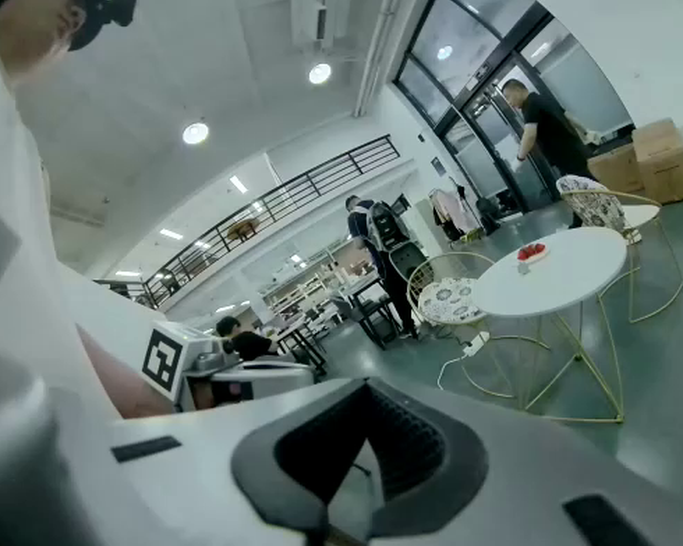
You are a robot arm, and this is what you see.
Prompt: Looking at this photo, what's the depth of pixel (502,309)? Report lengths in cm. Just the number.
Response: 43.9

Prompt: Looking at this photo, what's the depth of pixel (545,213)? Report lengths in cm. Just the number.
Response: 256.2

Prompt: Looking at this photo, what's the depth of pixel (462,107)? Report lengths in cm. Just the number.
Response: 322.8

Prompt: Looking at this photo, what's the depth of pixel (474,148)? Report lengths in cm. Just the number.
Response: 361.9

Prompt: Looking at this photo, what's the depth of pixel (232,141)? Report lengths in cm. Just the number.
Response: 454.8

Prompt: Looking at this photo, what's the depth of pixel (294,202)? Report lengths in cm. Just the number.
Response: 504.8

